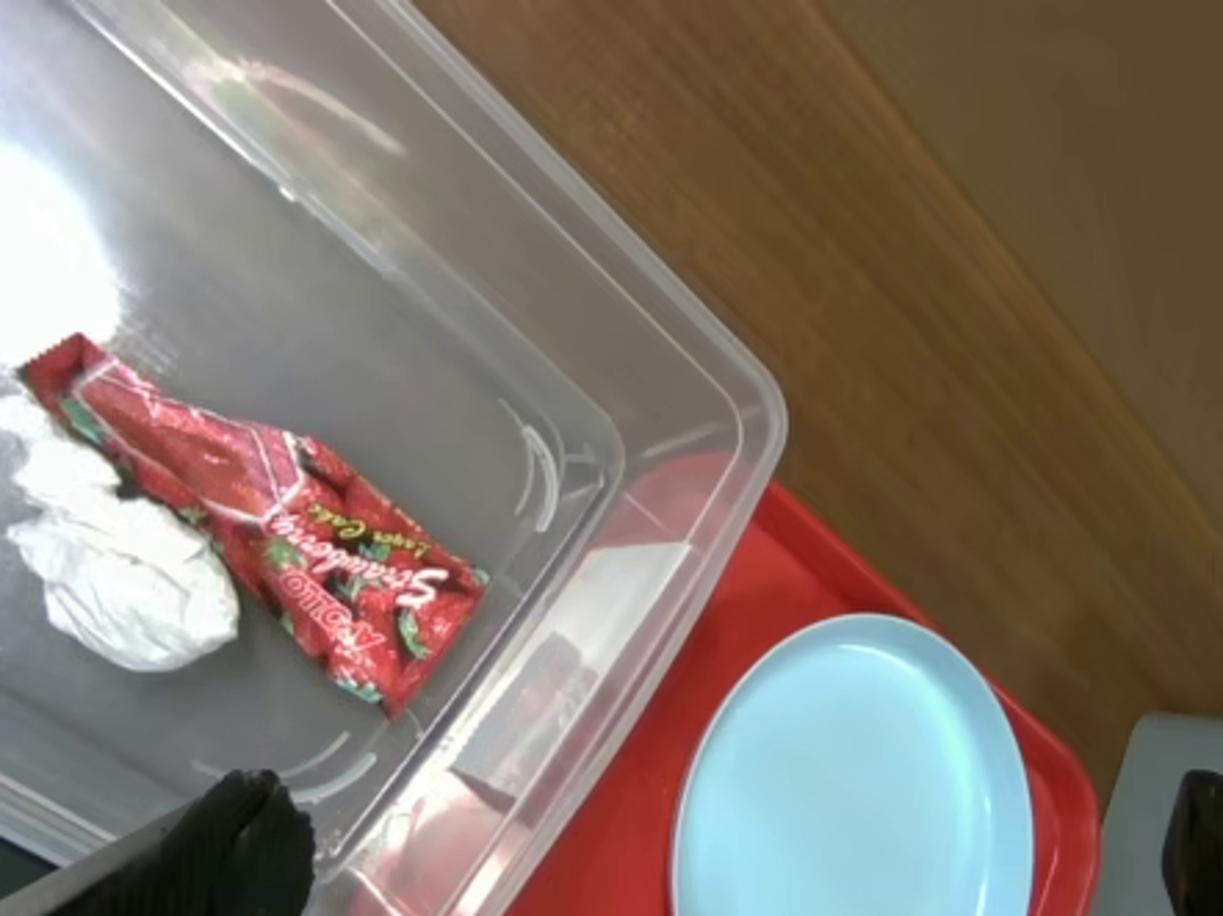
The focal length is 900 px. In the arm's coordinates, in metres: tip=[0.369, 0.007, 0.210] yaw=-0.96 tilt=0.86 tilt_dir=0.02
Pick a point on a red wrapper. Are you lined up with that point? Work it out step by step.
Red wrapper: at (369, 593)
Going straight down, the gripper lands at: (345, 745)
Offset right in the picture ~ 0.000 m
Offset up in the picture ~ 0.045 m
Picture right, in the arm's axes = (cos(yaw), sin(yaw)) = (cos(-0.96), sin(-0.96)) = (0.574, -0.819)
Picture up, in the arm's axes = (-sin(yaw), cos(yaw)) = (0.819, 0.574)
Move = offset right * picture right + offset up * picture up = 0.000 * (0.574, -0.819) + 0.045 * (0.819, 0.574) = (0.037, 0.026) m
Target = tip + move = (0.369, 0.007) + (0.037, 0.026) = (0.406, 0.033) m
Distance to move = sqrt(0.037**2 + 0.026**2) = 0.045 m
Lined up (within 0.02 m)? 0.045 >= 0.02, so no
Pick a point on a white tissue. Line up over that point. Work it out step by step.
White tissue: at (136, 579)
Going straight down, the gripper lands at: (345, 745)
Offset right in the picture ~ -0.060 m
Offset up in the picture ~ 0.042 m
Picture right, in the arm's axes = (cos(yaw), sin(yaw)) = (cos(-0.96), sin(-0.96)) = (0.574, -0.819)
Picture up, in the arm's axes = (-sin(yaw), cos(yaw)) = (0.819, 0.574)
Move = offset right * picture right + offset up * picture up = -0.060 * (0.574, -0.819) + 0.042 * (0.819, 0.574) = (0.000, 0.073) m
Target = tip + move = (0.369, 0.007) + (0.000, 0.073) = (0.369, 0.080) m
Distance to move = sqrt(0.000**2 + 0.073**2) = 0.073 m
Lined up to begin with (within 0.02 m)? 0.073 >= 0.02, so no
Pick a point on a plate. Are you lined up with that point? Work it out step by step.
Plate: at (850, 870)
Going straight down, the gripper lands at: (345, 745)
Offset right in the picture ~ 0.200 m
Offset up in the picture ~ -0.052 m
Picture right, in the arm's axes = (cos(yaw), sin(yaw)) = (cos(-0.96), sin(-0.96)) = (0.574, -0.819)
Picture up, in the arm's axes = (-sin(yaw), cos(yaw)) = (0.819, 0.574)
Move = offset right * picture right + offset up * picture up = 0.200 * (0.574, -0.819) + (-0.052) * (0.819, 0.574) = (0.072, -0.194) m
Target = tip + move = (0.369, 0.007) + (0.072, -0.194) = (0.441, -0.187) m
Distance to move = sqrt(0.072**2 + (-0.194)**2) = 0.207 m
Lined up (within 0.02 m)? 0.207 >= 0.02, so no
